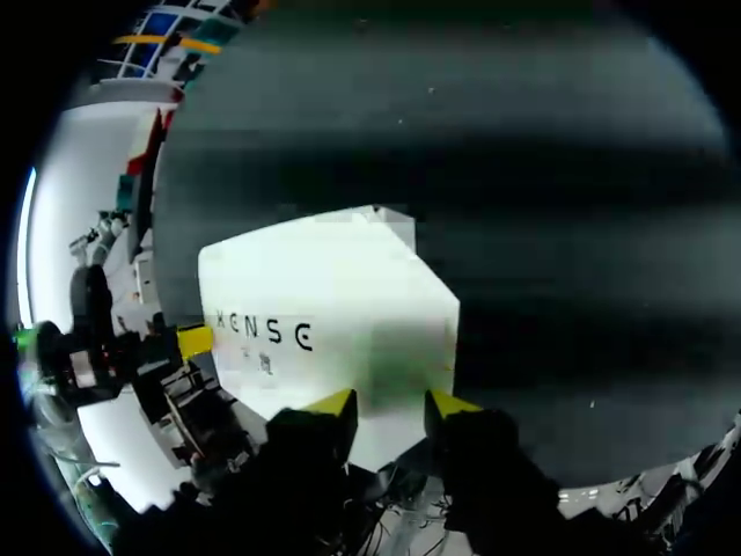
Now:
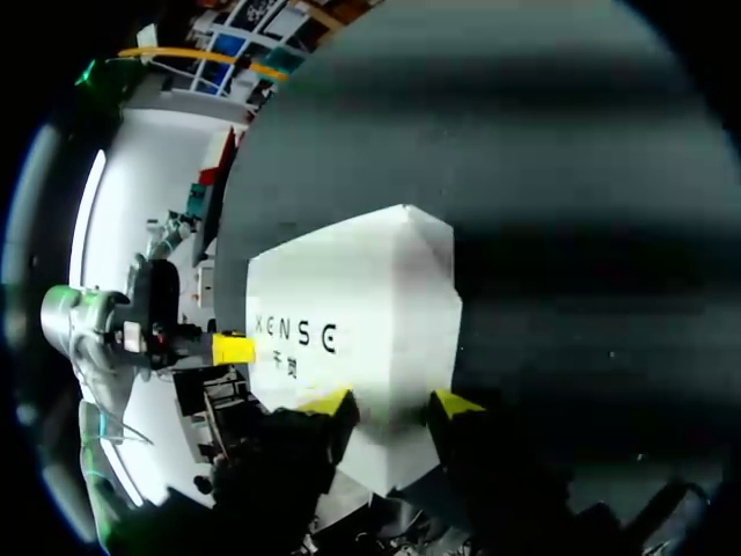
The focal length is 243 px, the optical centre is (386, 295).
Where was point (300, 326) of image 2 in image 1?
[268, 324]
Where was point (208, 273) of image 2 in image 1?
[146, 266]
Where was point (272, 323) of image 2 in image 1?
[236, 320]
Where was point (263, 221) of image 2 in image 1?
[204, 210]
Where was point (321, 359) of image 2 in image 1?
[297, 356]
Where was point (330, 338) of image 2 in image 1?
[305, 337]
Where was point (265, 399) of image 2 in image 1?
[239, 393]
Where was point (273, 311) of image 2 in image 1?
[235, 306]
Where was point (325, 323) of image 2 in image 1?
[298, 322]
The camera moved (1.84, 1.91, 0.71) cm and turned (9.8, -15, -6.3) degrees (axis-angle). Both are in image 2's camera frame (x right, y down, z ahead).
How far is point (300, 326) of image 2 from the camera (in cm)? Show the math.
In image 1: (268, 324)
Lens distortion: too large to triangulate
Estimated depth ≈ 15.4 cm
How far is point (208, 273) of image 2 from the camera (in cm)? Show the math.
In image 1: (146, 266)
Lens distortion: too large to triangulate
Estimated depth ≈ 206.9 cm
